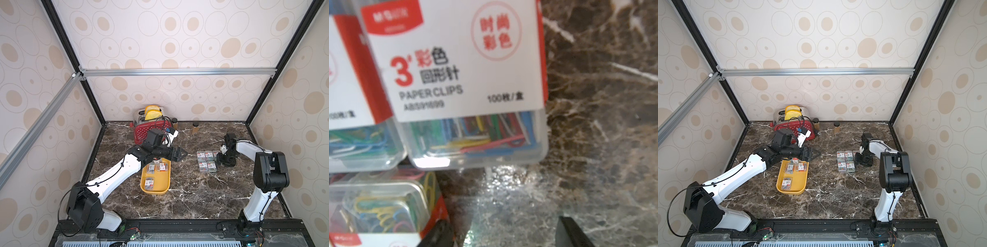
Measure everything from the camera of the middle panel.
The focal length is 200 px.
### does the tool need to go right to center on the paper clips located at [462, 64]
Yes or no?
no

